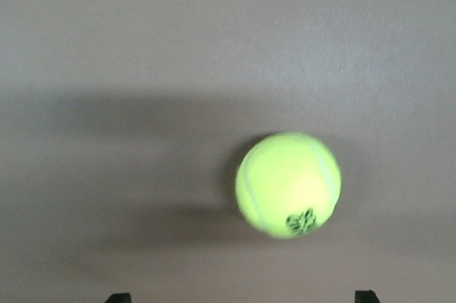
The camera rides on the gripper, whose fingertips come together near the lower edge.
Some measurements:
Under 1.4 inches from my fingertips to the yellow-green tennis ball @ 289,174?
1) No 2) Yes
1) No
